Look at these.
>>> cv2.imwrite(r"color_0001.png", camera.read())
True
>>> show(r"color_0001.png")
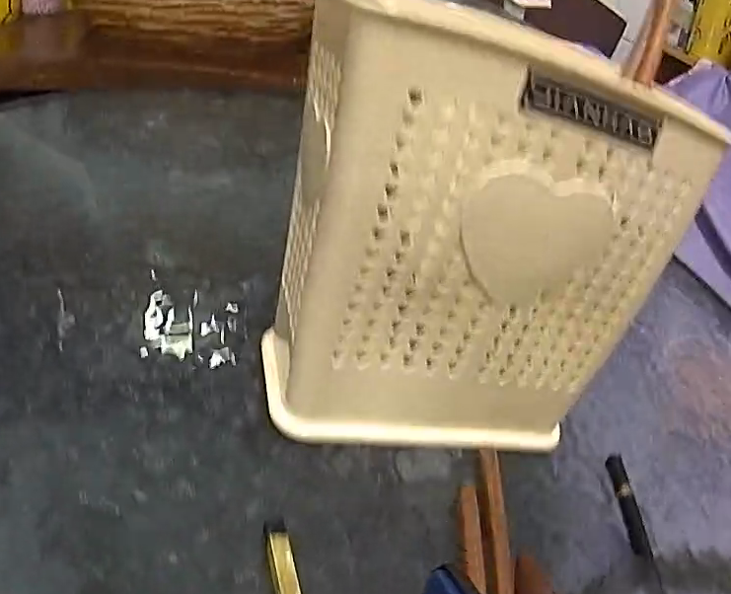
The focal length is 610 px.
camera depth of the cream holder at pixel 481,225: 0.181 m
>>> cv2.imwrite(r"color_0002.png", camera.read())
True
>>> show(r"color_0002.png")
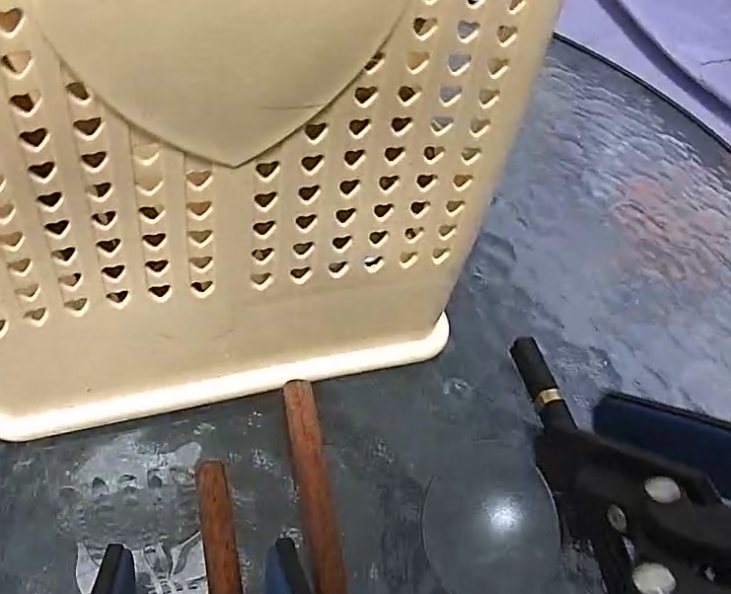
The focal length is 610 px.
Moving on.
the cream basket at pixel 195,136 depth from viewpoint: 0.096 m
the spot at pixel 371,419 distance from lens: 0.156 m
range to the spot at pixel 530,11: 0.103 m
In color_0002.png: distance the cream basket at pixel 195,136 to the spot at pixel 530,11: 0.067 m
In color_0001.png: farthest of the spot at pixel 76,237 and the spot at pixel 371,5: the spot at pixel 76,237
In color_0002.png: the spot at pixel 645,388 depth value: 0.187 m
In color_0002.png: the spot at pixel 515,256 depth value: 0.220 m
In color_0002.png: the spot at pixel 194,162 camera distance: 0.100 m
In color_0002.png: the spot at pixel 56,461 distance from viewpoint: 0.129 m
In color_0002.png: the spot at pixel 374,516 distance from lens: 0.137 m
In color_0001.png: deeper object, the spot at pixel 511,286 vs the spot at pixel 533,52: the spot at pixel 511,286
